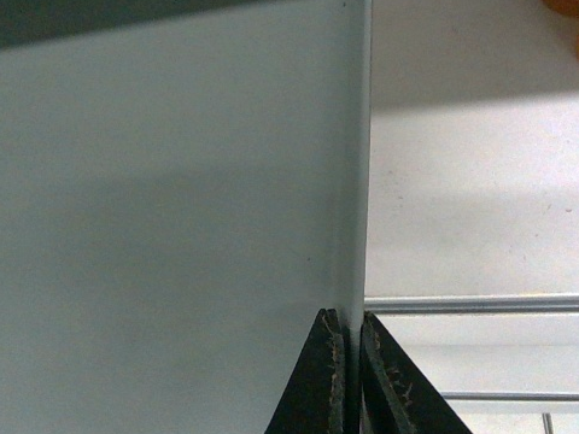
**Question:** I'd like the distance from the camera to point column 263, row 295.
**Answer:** 11 centimetres

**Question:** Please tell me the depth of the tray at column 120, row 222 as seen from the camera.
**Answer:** 13 centimetres

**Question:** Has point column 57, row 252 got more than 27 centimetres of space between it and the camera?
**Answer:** no

